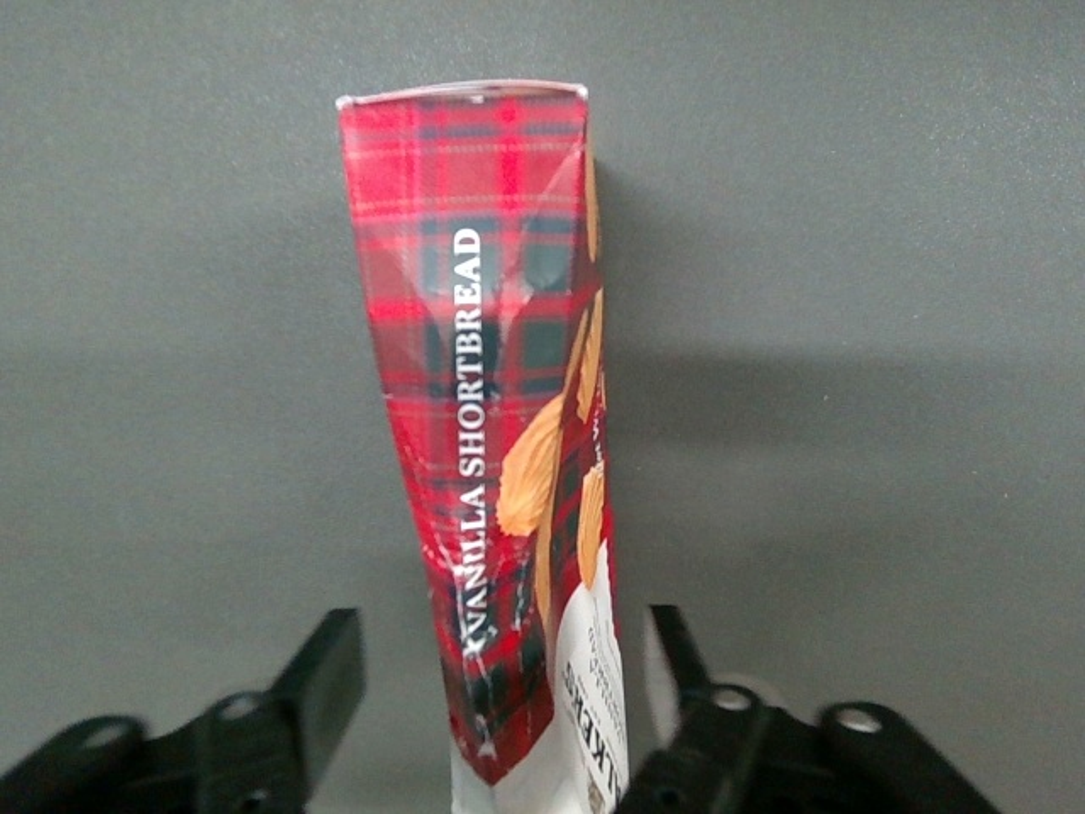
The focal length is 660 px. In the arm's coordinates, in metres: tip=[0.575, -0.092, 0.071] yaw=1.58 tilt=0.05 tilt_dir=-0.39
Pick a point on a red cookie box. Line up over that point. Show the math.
Red cookie box: at (500, 426)
Spot straight below the gripper: (498, 626)
Error right in the picture ≈ 0.006 m
Error up in the picture ≈ 0.061 m
Picture right, in the arm's axes = (cos(yaw), sin(yaw)) = (cos(1.58), sin(1.58)) = (-0.009, 1.000)
Picture up, in the arm's axes = (-sin(yaw), cos(yaw)) = (-1.000, -0.009)
Move = error right × picture right + error up × picture up = 0.006 × (-0.009, 1.000) + 0.061 × (-1.000, -0.009) = (-0.061, 0.005) m
Target = tip + move = (0.575, -0.092) + (-0.061, 0.005) = (0.514, -0.087) m
Length of the move = √((-0.061)² + 0.005²) = 0.061 m
Lined up before moving (within 0.02 m)? 0.061 ≥ 0.02, so no
